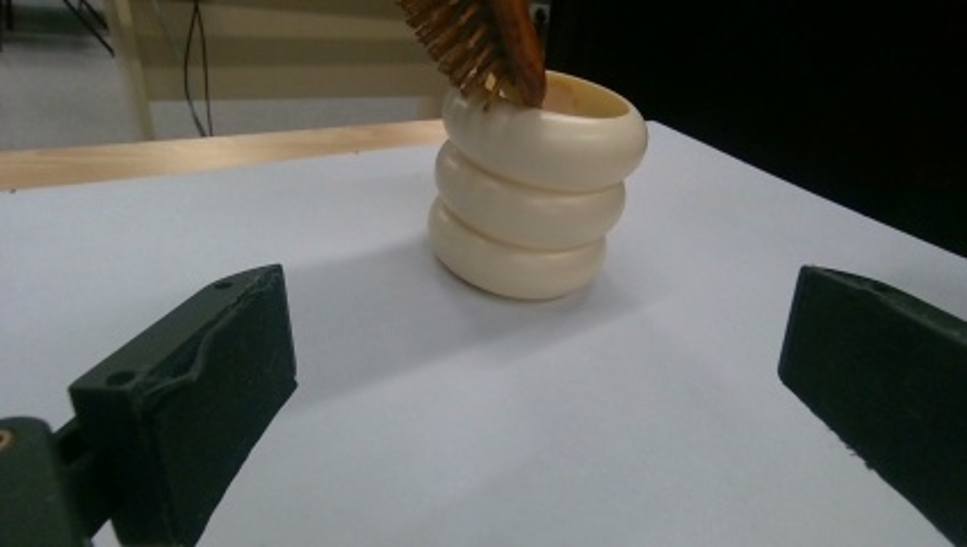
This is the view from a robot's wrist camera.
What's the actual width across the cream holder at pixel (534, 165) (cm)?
The cream holder at pixel (534, 165): about 9 cm.
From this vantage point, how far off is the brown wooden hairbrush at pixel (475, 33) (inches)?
Depth: 7 in.
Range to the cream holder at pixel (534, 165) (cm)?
About 22 cm.
